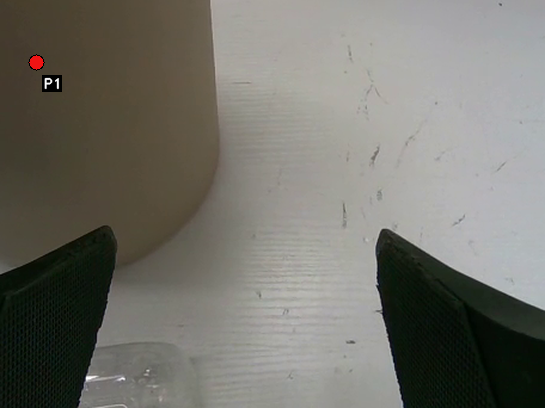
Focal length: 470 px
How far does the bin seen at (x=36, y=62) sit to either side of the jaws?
left by 4.9 cm
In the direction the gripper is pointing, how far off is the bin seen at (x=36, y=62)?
1.3 cm
